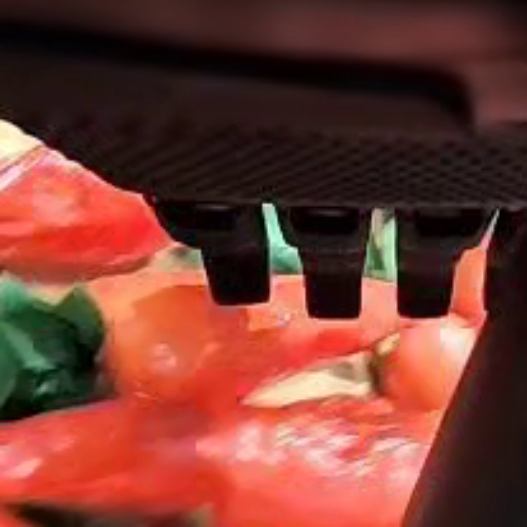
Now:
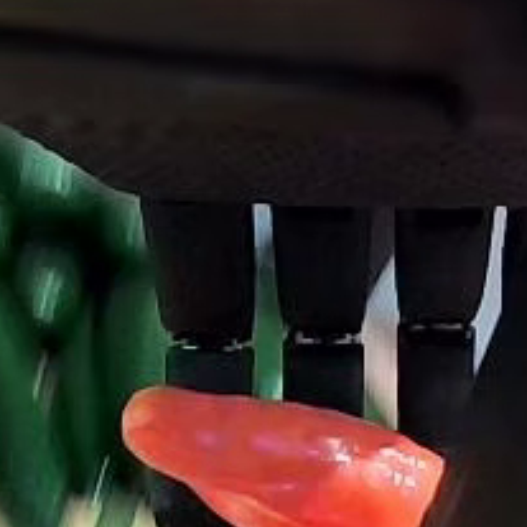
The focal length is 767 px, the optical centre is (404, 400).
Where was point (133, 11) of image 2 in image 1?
on the gripper
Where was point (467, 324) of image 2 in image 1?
out of view
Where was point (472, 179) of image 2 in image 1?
on the gripper
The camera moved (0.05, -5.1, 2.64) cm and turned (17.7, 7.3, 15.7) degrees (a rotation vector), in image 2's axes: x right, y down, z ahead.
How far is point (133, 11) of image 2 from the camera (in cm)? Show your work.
In image 1: it moves with the camera, so can't triangulate
Depth ~ 4.9 cm
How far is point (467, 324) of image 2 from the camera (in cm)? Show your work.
In image 1: out of view, so can't triangulate
Depth ~ 15.8 cm
